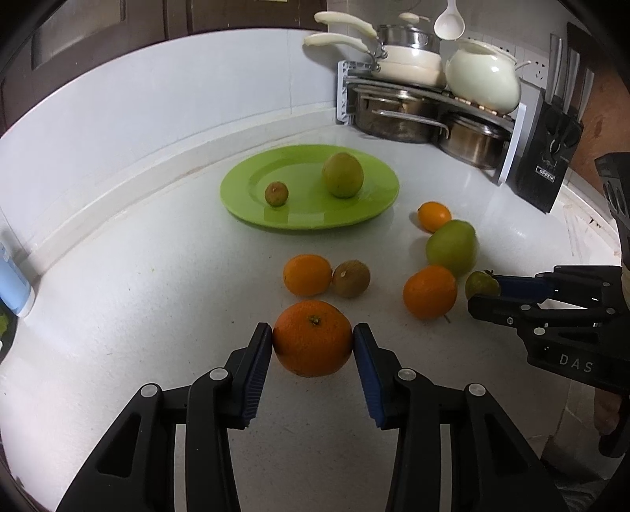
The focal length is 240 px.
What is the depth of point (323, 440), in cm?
11.5
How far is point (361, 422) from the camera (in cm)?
12.1
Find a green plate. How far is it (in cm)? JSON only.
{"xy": [311, 206], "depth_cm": 26.0}
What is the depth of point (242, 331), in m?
0.17
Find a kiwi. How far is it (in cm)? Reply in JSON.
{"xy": [351, 278], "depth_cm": 17.1}
